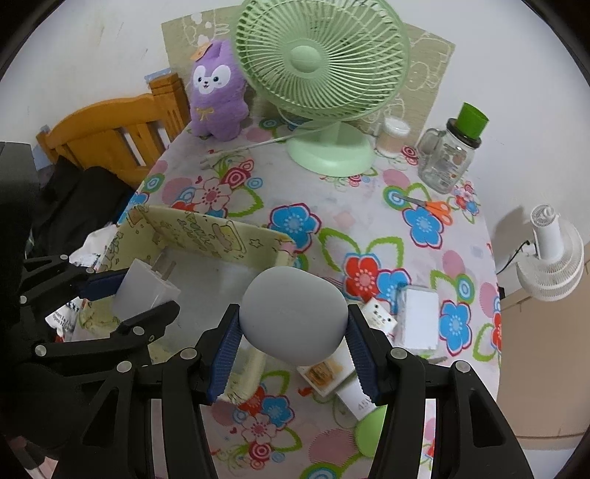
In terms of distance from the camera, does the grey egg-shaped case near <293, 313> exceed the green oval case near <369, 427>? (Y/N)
N
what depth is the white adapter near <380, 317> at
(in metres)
0.239 metres
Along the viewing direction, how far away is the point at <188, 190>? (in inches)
14.1 inches
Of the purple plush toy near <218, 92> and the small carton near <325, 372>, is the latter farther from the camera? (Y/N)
N
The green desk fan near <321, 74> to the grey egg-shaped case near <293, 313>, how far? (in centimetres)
24.0 centimetres
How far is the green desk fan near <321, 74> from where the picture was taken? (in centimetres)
18.9 centimetres
